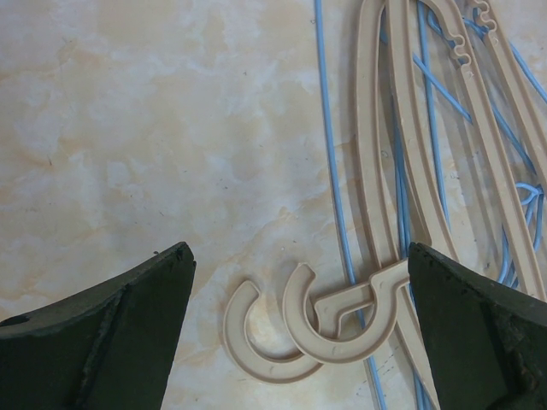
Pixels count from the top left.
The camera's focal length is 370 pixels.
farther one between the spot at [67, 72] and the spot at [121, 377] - the spot at [67, 72]
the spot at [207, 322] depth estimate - 9.8in
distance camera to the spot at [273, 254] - 10.1in
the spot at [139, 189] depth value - 9.7in
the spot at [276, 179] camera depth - 10.2in
